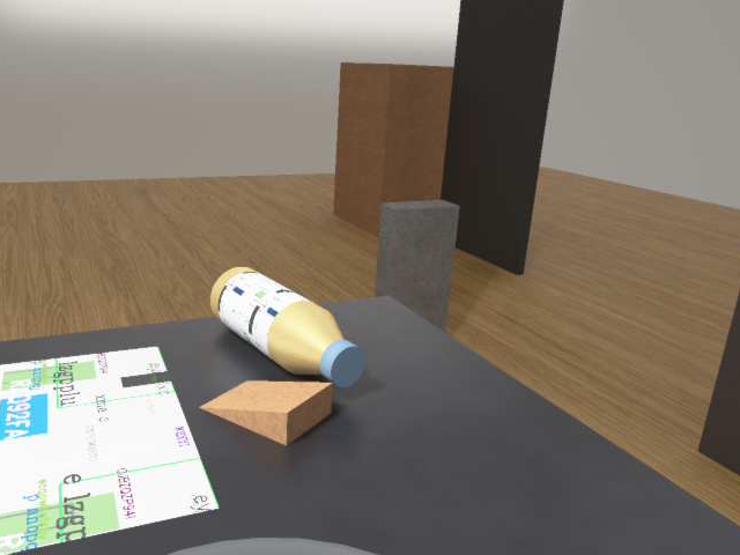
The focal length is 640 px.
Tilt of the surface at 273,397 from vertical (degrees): 73
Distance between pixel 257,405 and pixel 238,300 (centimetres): 12
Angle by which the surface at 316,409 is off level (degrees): 90
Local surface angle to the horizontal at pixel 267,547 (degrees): 26
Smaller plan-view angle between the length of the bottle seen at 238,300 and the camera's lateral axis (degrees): 51
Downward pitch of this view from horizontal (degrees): 18
